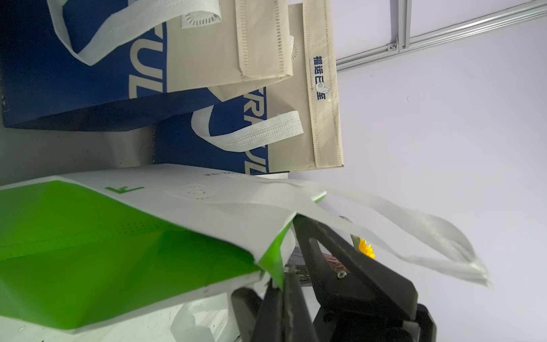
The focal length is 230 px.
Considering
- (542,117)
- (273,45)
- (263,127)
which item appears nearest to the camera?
(273,45)

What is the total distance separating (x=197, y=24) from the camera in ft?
0.516

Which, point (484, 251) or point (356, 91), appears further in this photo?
point (356, 91)

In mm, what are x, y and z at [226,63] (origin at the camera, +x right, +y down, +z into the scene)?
(-31, -68, 152)

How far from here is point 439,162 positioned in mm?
620

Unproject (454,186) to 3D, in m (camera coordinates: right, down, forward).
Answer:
(0.499, 0.039, 0.598)

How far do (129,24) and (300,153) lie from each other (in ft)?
0.590

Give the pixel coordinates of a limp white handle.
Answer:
[439, 240]

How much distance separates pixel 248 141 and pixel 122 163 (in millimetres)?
181

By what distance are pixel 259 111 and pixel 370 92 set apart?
596 mm

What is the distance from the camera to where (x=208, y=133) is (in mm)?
276

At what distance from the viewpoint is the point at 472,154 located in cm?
58.4

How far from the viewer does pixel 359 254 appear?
133 millimetres

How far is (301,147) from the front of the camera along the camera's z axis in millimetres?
258

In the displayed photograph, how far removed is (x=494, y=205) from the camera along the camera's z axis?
55.3 centimetres

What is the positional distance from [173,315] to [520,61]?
3.128ft

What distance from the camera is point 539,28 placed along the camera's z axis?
53.8 centimetres

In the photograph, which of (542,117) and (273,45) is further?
(542,117)
